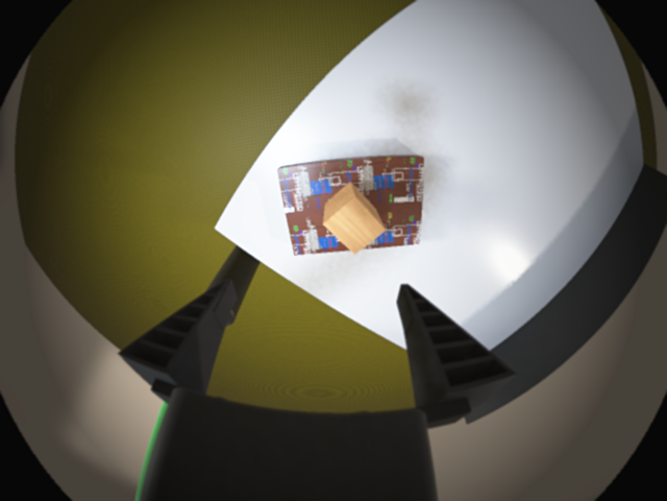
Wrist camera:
Of the spot at (534, 326) and the block at (352, 218), the one sitting further away is the spot at (534, 326).
The spot at (117, 295) sits 166 cm from the camera.
In this image, the depth of the book at (376, 184) is roughly 29 cm.
Along the camera's viewing axis, the spot at (437, 87) is 23 cm out.
Straight-line distance, the book at (376, 184) to the block at (352, 218): 8 cm.
Seen from the camera, the spot at (330, 365) lies at a depth of 205 cm.
Comparing the spot at (162, 158) with the spot at (332, 231), the nearer to the camera is the spot at (332, 231).
